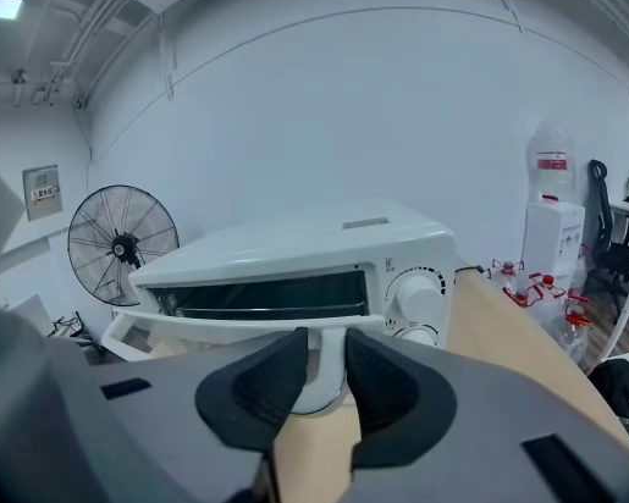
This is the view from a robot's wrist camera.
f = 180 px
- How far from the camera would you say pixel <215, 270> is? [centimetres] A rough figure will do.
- 18 cm
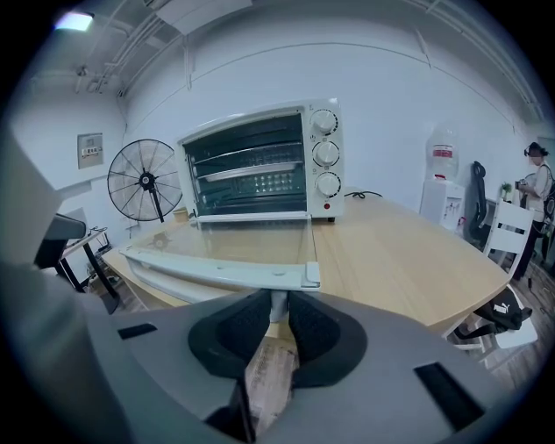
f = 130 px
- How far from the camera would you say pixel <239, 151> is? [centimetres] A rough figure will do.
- 30 cm
